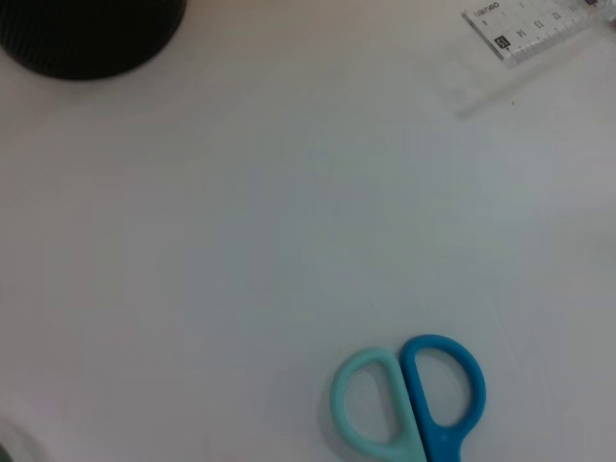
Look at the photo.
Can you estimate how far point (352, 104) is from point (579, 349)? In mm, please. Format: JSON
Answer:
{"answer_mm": 123}
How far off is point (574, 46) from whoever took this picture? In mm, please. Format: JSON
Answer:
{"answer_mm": 247}
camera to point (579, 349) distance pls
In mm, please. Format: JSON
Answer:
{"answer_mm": 210}
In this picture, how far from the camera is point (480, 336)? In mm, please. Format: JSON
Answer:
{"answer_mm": 209}
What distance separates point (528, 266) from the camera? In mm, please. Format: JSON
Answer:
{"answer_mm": 217}
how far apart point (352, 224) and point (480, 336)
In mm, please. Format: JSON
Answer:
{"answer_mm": 60}
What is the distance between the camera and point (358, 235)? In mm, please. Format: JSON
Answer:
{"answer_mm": 216}
